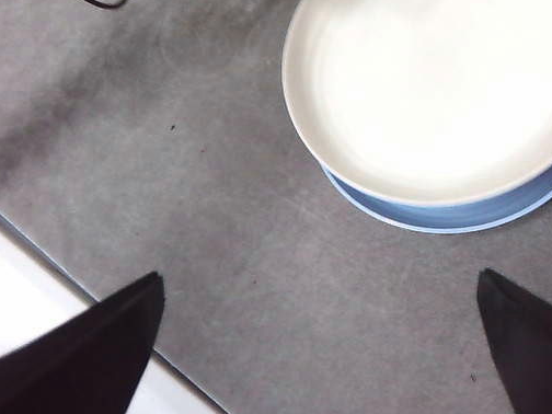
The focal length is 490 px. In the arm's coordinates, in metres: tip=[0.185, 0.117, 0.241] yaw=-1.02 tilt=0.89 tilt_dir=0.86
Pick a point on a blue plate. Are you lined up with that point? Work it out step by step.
Blue plate: pixel (491, 213)
Going straight down, the gripper lands at: (440, 364)
Offset right in the picture ≈ 0.043 m
Offset up in the picture ≈ 0.087 m
Picture right, in the arm's axes = (cos(yaw), sin(yaw)) = (cos(-1.02), sin(-1.02)) = (0.523, -0.852)
Picture up, in the arm's axes = (-sin(yaw), cos(yaw)) = (0.852, 0.523)
Move = offset right · picture right + offset up · picture up = 0.043 · (0.523, -0.852) + 0.087 · (0.852, 0.523) = (0.097, 0.009) m
Target = tip + move = (0.185, 0.117) + (0.097, 0.009) = (0.282, 0.126) m
Distance to move = √(0.097² + 0.009²) = 0.097 m
Lined up (within 0.02 m)? 0.097 ≥ 0.02, so no
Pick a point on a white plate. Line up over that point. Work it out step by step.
White plate: pixel (441, 77)
Going straight down, the gripper lands at: (440, 364)
Offset right in the picture ≈ 0.024 m
Offset up in the picture ≈ 0.180 m
Picture right, in the arm's axes = (cos(yaw), sin(yaw)) = (cos(-1.02), sin(-1.02)) = (0.523, -0.852)
Picture up, in the arm's axes = (-sin(yaw), cos(yaw)) = (0.852, 0.523)
Move = offset right · picture right + offset up · picture up = 0.024 · (0.523, -0.852) + 0.180 · (0.852, 0.523) = (0.166, 0.074) m
Target = tip + move = (0.185, 0.117) + (0.166, 0.074) = (0.351, 0.191) m
Distance to move = √(0.166² + 0.074²) = 0.182 m
Lined up before the move (within 0.02 m)? 0.182 ≥ 0.02, so no
